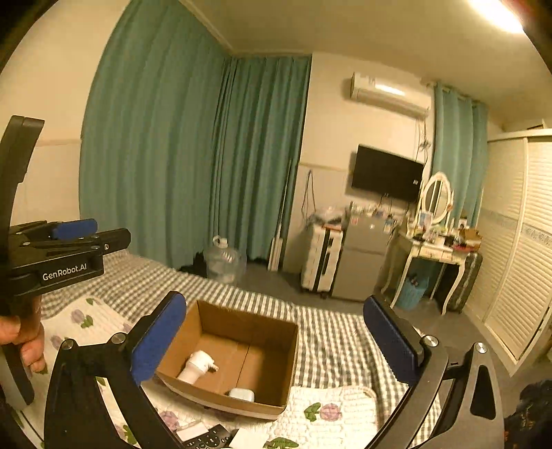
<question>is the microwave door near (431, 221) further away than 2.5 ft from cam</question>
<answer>I don't see the microwave door anywhere in the frame.</answer>
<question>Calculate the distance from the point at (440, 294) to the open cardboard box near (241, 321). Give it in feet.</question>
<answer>Roughly 7.7 ft.</answer>
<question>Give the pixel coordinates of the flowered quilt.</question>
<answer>(328, 411)</answer>
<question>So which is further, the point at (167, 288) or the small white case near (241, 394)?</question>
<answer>The point at (167, 288).</answer>
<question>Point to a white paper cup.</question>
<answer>I can't find the white paper cup in this picture.</answer>
